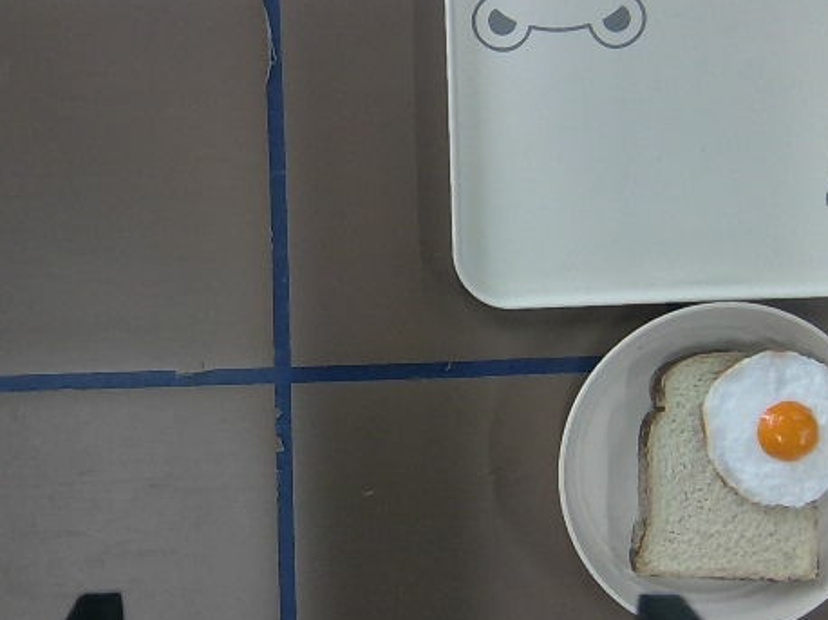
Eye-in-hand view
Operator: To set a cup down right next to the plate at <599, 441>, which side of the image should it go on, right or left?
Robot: right
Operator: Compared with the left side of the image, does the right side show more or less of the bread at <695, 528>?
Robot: more
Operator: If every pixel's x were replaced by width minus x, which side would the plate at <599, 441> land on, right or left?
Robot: left
